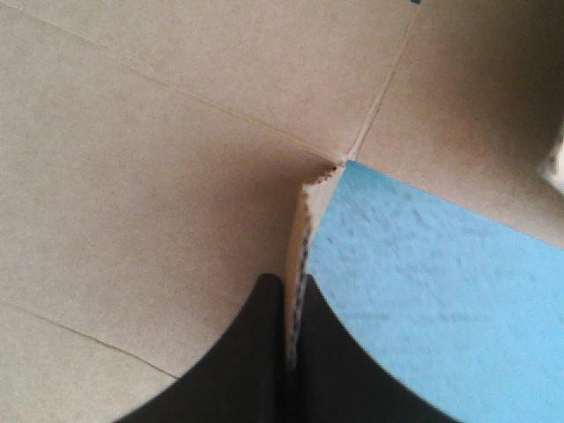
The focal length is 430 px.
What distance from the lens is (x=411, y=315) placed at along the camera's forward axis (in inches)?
9.50

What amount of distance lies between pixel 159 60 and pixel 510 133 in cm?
18.6

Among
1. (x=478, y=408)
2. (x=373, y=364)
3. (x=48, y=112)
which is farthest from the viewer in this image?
(x=478, y=408)

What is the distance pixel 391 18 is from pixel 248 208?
4.65 inches

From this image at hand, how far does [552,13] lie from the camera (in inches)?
9.10

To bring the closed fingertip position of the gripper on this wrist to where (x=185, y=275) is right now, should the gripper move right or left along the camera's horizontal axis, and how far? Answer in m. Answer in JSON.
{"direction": "left", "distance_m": 0.049}

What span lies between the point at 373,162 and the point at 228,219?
80mm

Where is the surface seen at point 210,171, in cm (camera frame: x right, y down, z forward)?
(-3.5, -1.0, 21.3)

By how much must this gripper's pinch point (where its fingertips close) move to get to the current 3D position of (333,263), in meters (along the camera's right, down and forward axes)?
(0.026, 0.006, 0.106)

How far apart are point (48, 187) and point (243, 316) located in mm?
149

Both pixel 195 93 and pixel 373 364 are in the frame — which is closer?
pixel 373 364

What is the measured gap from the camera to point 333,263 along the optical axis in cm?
22.8

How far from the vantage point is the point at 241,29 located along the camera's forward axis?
0.676ft

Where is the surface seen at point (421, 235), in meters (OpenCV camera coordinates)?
(0.076, 0.024, 0.235)

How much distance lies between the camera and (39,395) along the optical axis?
0.218 metres

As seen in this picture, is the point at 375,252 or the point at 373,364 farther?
the point at 375,252

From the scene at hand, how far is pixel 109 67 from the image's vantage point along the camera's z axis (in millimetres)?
199

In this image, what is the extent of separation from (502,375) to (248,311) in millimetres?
230

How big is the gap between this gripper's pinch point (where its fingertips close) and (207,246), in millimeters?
104

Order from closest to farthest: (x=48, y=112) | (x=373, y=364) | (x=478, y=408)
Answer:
1. (x=373, y=364)
2. (x=48, y=112)
3. (x=478, y=408)

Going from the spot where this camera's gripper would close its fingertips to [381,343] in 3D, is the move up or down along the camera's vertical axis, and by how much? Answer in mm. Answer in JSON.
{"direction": "down", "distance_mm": 53}

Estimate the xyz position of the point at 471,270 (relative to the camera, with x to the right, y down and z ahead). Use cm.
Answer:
(10.6, 4.4, 24.4)

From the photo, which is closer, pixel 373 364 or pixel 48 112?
pixel 373 364

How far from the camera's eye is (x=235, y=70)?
0.208 meters

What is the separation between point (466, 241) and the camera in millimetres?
241

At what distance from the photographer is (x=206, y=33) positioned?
0.668 feet

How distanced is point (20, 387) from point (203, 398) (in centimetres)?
20.1
